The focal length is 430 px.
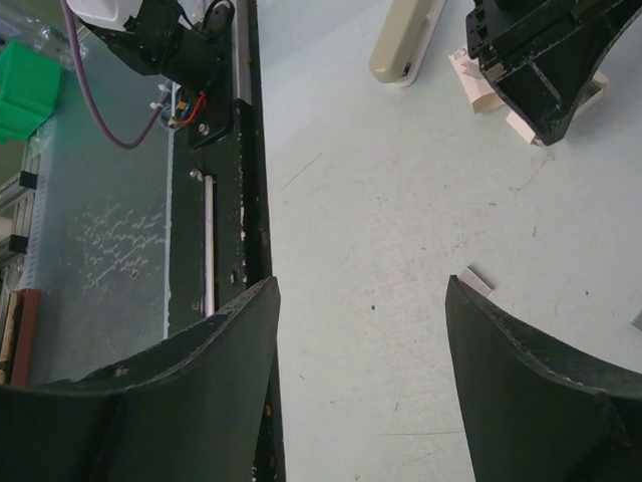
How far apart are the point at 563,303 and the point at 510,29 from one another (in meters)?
0.17

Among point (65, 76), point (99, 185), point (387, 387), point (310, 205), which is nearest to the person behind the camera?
point (387, 387)

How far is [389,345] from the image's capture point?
1.102 ft

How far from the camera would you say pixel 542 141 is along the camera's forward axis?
0.27 m

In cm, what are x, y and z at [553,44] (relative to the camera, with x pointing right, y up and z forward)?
(11.7, 9.9, 20.5)

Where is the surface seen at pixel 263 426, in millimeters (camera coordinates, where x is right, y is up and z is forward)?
(-51, -167, 395)

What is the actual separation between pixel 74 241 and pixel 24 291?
0.10 meters

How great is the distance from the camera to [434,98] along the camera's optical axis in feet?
1.19

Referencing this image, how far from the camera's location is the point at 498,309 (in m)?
0.11

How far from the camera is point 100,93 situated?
2.496 feet

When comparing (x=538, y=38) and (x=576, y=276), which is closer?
(x=538, y=38)

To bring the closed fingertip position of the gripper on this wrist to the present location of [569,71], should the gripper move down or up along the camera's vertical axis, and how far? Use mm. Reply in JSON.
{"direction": "up", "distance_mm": 113}

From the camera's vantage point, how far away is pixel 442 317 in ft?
1.03

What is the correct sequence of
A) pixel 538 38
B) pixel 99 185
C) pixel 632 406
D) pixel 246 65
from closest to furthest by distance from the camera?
1. pixel 632 406
2. pixel 538 38
3. pixel 246 65
4. pixel 99 185

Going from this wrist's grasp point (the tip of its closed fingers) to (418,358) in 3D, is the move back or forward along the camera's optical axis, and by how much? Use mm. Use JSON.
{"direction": "forward", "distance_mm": 170}

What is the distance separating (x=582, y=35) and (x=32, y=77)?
0.91 metres

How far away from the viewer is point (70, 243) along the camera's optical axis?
27.00 inches

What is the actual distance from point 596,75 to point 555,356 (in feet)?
0.93

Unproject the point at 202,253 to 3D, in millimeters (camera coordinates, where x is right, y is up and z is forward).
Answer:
(-129, -14, 495)

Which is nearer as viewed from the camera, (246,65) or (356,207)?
(356,207)

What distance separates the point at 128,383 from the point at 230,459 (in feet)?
0.13

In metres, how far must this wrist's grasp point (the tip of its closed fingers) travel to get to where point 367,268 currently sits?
0.22

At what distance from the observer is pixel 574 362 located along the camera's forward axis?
77 mm

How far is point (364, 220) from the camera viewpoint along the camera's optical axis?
1.240 feet

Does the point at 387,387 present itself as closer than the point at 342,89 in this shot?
Yes

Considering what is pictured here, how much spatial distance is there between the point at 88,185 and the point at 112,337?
264mm

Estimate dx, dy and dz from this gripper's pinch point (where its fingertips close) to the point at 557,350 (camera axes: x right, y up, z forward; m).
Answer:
(0.034, -0.005, -0.066)
